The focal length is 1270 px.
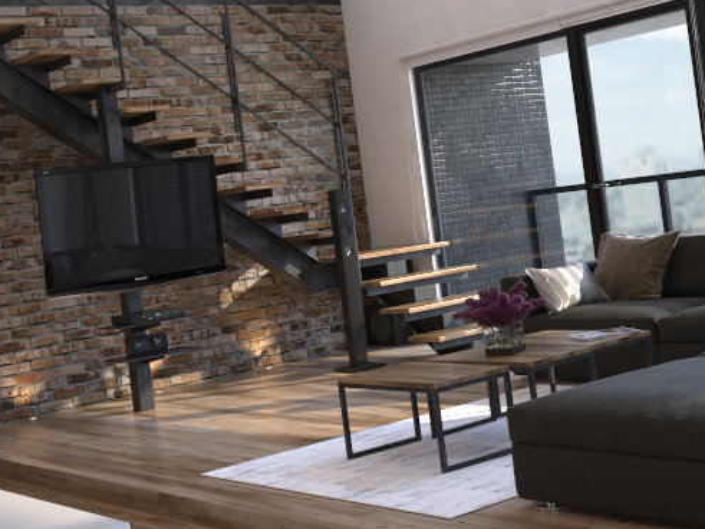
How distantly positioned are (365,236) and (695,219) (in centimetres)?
304

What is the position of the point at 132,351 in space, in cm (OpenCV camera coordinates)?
(-132, 52, 768)

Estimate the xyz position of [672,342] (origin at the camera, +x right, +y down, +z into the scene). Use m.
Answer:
(1.56, 0.38, 6.24)

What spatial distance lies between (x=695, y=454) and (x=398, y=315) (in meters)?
5.32

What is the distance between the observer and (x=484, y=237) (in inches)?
356

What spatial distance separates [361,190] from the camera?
32.6 ft

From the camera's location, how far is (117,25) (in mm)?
7584

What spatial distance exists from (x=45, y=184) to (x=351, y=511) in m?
3.51

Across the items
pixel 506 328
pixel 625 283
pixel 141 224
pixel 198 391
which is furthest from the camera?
pixel 198 391

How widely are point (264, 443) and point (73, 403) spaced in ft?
8.67

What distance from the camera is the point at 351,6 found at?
9.80 meters

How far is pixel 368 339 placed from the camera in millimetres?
9920

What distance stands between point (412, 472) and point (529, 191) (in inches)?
154

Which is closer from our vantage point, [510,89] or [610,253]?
[610,253]

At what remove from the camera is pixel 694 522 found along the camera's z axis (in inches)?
148

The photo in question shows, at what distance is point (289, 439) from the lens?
20.4ft

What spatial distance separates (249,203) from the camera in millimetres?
9311

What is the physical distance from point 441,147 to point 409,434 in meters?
3.79

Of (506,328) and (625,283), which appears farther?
(625,283)

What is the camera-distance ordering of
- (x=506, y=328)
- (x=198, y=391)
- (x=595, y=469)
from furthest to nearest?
(x=198, y=391) → (x=506, y=328) → (x=595, y=469)

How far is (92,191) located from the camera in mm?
7513

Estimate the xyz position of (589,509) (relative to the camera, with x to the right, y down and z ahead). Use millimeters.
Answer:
(770, 793, 4205)
